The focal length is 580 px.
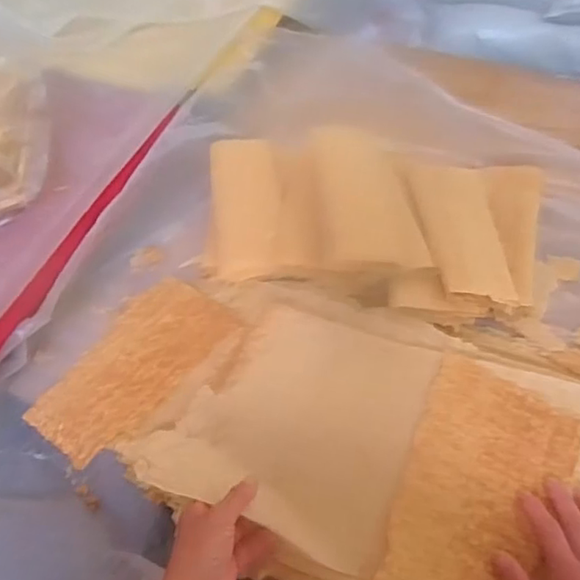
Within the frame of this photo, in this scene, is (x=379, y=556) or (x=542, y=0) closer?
(x=379, y=556)

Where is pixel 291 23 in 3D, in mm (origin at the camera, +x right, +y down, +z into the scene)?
(4, -552, 1197)

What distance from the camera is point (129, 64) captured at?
974 mm

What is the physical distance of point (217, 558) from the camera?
48.5cm

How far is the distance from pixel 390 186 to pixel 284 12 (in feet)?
1.875

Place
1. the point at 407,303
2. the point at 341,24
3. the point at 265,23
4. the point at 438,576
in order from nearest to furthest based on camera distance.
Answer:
the point at 438,576, the point at 407,303, the point at 265,23, the point at 341,24

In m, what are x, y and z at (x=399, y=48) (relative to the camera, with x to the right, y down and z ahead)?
(0.279, -0.614, 1.473)

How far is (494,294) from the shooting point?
74.0cm

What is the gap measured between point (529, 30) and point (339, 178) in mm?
1364

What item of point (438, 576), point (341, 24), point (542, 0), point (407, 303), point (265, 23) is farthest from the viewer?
point (542, 0)

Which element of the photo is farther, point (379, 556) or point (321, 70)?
point (321, 70)

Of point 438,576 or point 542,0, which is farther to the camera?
point 542,0

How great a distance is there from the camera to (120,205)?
81.1 cm

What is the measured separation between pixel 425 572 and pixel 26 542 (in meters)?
0.402

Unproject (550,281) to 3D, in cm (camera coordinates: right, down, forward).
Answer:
(36.7, -1.2, 81.7)

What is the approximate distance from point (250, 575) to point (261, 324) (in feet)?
0.913

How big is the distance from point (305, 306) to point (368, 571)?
0.319 meters

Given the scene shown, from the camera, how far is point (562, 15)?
5.698ft

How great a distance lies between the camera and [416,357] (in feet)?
2.142

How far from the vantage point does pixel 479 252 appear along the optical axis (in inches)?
30.36

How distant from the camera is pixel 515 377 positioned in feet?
2.130

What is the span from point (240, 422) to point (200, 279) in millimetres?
248

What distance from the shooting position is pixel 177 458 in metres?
0.616
